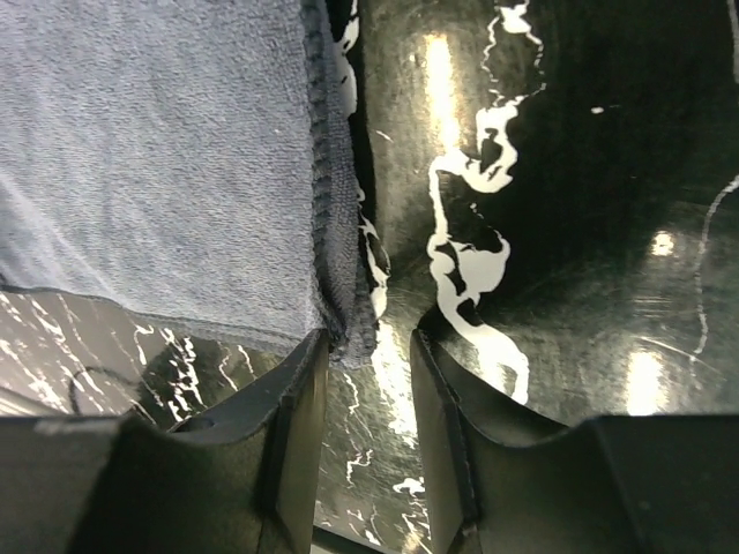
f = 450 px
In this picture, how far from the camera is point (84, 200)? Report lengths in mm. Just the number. 191
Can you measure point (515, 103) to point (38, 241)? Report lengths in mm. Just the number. 244
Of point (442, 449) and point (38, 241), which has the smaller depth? point (442, 449)
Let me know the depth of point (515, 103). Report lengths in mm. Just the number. 96
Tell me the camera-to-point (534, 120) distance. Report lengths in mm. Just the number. 96
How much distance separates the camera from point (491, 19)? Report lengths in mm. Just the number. 89
